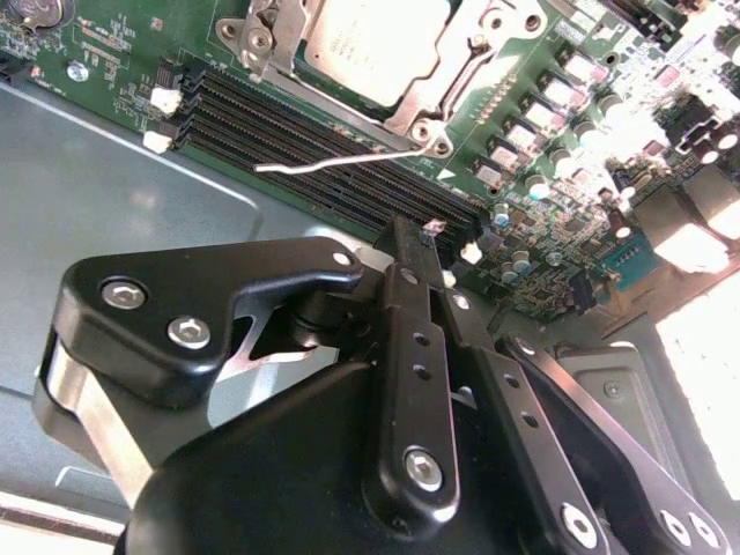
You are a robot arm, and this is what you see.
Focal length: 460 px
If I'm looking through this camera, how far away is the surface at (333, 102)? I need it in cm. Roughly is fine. 18
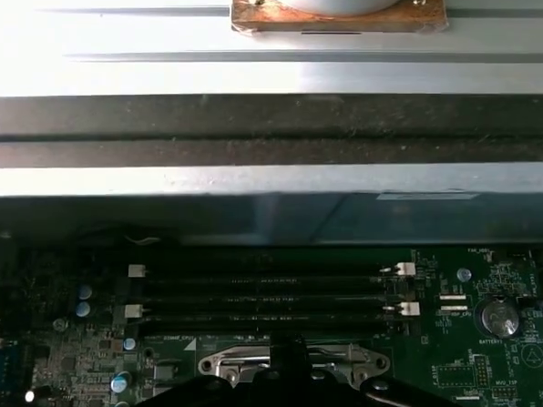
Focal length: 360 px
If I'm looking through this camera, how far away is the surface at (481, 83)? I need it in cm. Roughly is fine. 26
